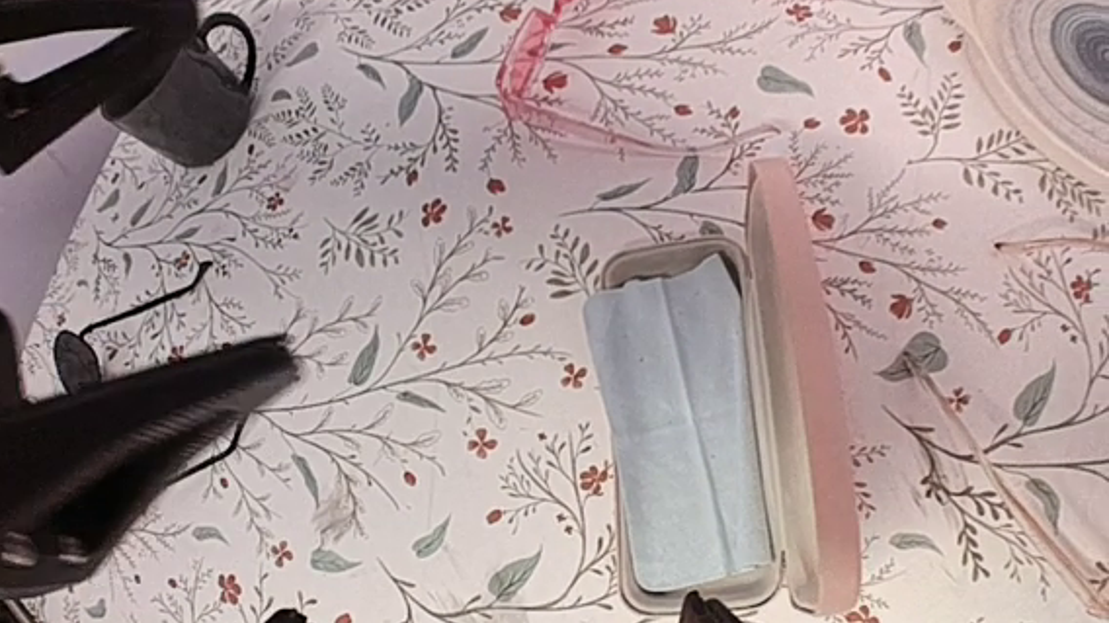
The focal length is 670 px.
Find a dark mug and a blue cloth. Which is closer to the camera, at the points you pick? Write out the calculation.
Dark mug: at (192, 118), depth ≈ 43.4 cm
Blue cloth: at (664, 336), depth ≈ 28.7 cm
Comparison: 28.7 < 43.4
Closer to the camera: blue cloth
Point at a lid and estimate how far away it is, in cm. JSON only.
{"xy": [799, 352], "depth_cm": 19.5}
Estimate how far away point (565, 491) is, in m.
0.29
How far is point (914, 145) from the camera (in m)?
0.28
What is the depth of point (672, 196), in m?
0.32
